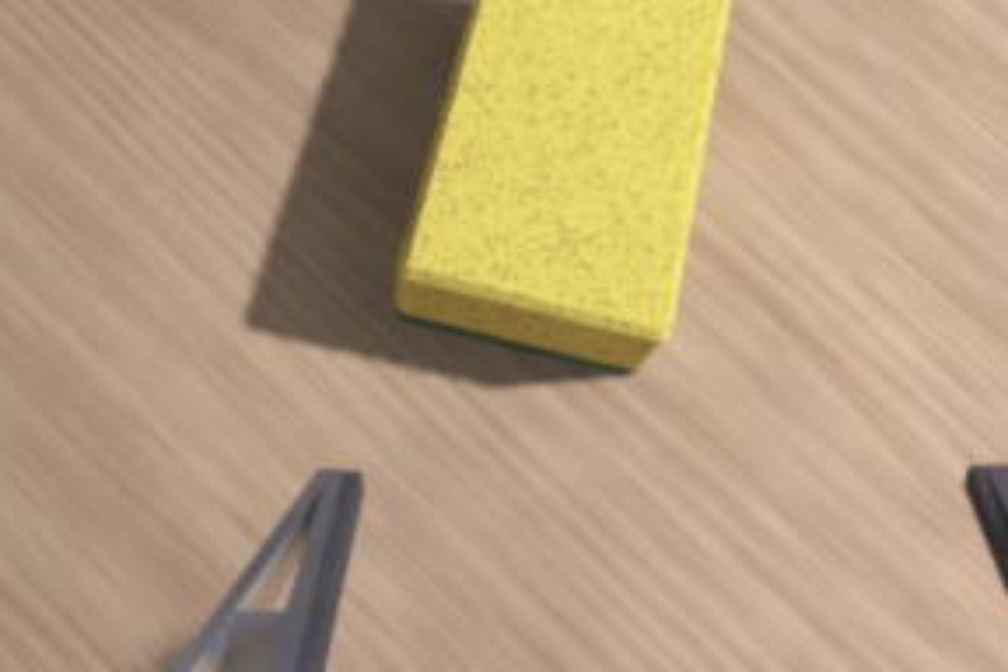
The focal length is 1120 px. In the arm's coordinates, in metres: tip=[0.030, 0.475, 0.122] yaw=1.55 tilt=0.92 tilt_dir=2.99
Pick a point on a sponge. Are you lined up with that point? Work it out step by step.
Sponge: at (565, 155)
Going straight down, the gripper lands at: (550, 542)
Error right in the picture ≈ -0.003 m
Error up in the picture ≈ 0.077 m
Picture right, in the arm's axes = (cos(yaw), sin(yaw)) = (cos(1.55), sin(1.55)) = (0.021, 1.000)
Picture up, in the arm's axes = (-sin(yaw), cos(yaw)) = (-1.000, 0.021)
Move = error right × picture right + error up × picture up = -0.003 × (0.021, 1.000) + 0.077 × (-1.000, 0.021) = (-0.077, -0.001) m
Target = tip + move = (0.030, 0.475) + (-0.077, -0.001) = (-0.047, 0.474) m
Length of the move = √((-0.077)² + (-0.001)²) = 0.077 m
Lined up (within 0.02 m)? 0.077 ≥ 0.02, so no
